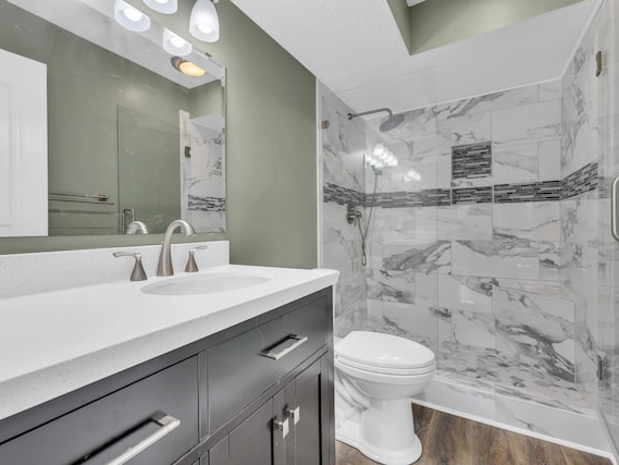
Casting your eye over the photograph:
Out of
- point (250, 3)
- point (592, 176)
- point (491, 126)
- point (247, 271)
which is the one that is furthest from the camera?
point (491, 126)

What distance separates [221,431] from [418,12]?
233 centimetres

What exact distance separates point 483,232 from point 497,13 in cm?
153

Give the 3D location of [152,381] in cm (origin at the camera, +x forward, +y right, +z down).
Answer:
(52, -27, 26)

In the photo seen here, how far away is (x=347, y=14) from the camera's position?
153 centimetres

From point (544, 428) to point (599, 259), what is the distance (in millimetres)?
961

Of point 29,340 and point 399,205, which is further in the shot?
point 399,205

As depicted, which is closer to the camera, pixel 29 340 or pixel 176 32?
pixel 29 340

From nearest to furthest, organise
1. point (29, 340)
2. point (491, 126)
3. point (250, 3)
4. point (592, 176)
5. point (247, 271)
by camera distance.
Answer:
point (29, 340) → point (247, 271) → point (250, 3) → point (592, 176) → point (491, 126)

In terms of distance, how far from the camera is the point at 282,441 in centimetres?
83

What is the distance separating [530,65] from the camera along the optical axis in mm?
2131

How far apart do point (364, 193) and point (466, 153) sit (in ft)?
2.93

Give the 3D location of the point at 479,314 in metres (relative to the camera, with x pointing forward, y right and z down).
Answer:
(2.56, 1.38, 0.67)

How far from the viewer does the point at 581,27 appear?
5.65 feet

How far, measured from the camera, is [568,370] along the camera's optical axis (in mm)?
2117

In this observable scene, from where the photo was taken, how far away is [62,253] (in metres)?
0.86

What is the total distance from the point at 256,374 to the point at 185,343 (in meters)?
0.25

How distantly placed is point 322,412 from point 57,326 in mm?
839

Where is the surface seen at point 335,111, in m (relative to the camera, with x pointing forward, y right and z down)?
(2.43, 0.20, -0.95)

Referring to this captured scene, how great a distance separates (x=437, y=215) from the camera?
2.72m

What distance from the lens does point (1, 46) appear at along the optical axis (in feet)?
2.60

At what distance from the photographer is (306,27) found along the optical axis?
64.1 inches

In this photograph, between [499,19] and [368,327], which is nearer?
[499,19]
